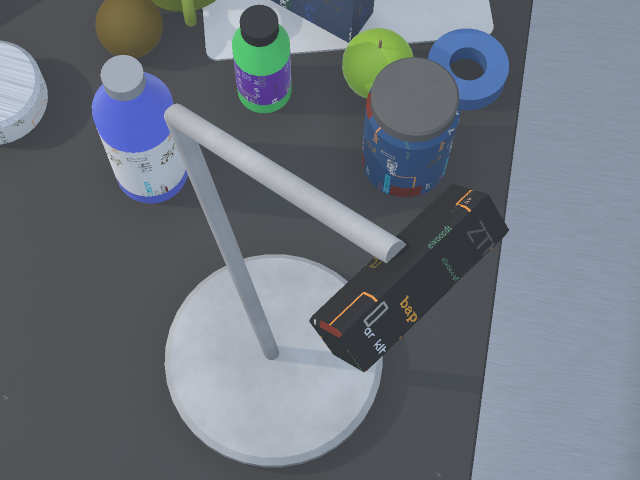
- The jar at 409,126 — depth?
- 85.0cm
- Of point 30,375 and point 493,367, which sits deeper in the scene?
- point 493,367
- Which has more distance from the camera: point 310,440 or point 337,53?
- point 337,53
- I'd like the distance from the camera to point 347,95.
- 99.1cm
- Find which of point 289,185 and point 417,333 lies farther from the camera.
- point 417,333
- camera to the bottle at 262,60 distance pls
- 90.8cm
